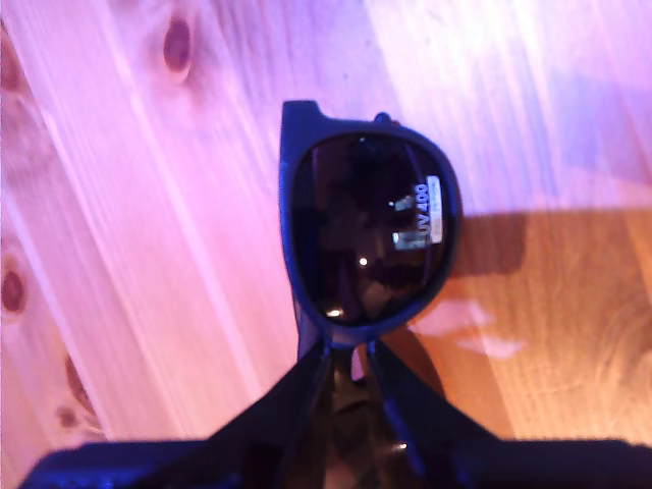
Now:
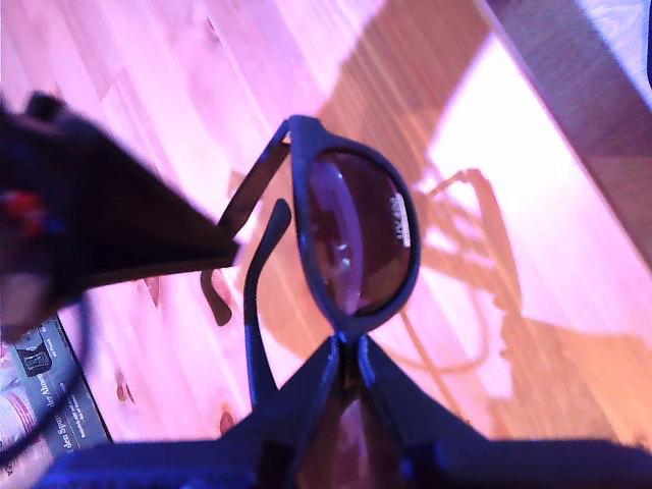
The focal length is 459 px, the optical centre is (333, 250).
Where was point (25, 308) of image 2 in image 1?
out of view
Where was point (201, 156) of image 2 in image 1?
out of view
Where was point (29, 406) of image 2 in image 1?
out of view
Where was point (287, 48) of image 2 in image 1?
out of view
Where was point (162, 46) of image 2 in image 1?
out of view
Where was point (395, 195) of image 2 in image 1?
moved
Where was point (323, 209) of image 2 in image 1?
moved
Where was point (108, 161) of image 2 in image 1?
moved
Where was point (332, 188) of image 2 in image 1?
moved
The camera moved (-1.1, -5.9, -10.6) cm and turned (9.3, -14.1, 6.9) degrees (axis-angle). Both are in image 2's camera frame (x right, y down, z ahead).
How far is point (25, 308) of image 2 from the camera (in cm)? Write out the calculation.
Same point in image 1: out of view, so can't triangulate
Depth by eye ≈ 12.1 cm
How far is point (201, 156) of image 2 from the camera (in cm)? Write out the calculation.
Same point in image 1: out of view, so can't triangulate
Depth by eye ≈ 32.6 cm
